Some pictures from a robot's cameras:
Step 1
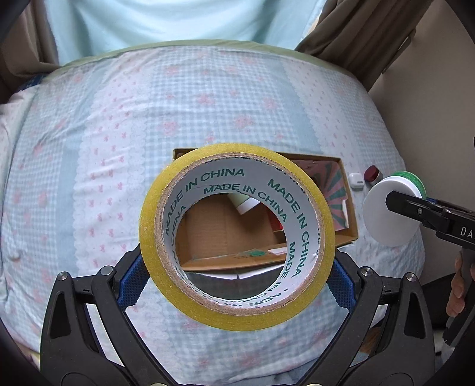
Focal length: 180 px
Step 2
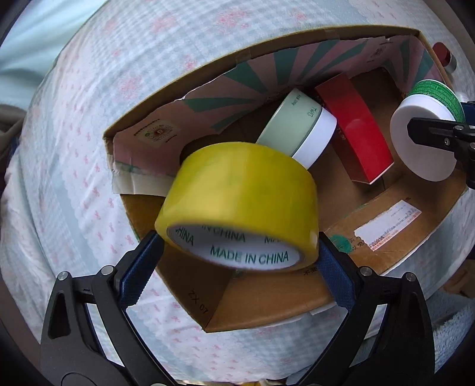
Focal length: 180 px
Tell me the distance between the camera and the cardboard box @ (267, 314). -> 0.106 m
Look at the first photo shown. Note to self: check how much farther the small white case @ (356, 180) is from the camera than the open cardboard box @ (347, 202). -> 0.119 m
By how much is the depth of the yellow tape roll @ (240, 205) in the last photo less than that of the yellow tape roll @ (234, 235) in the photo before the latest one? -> 0.258 m
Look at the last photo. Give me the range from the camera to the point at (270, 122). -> 0.122 m
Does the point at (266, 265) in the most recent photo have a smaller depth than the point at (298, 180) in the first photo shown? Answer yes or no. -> No
